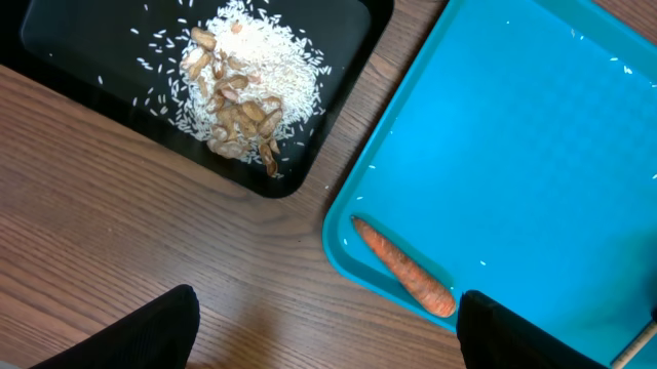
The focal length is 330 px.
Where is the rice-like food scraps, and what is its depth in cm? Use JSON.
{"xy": [250, 88], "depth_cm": 26.2}
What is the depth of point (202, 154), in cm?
28.3
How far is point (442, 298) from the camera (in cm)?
29.7
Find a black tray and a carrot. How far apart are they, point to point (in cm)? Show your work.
Black tray: pixel (83, 93), depth ≈ 27.4 cm
Carrot: pixel (402, 269), depth ≈ 29.5 cm
Gap in the image plane ≈ 30.8 cm
Depth gap = 29.5 - 27.4 = 2.1 cm
Distance = √(gap in the image plane² + depth gap²) = √(30.8² + 2.1²) = 30.9 cm
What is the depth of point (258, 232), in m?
0.308
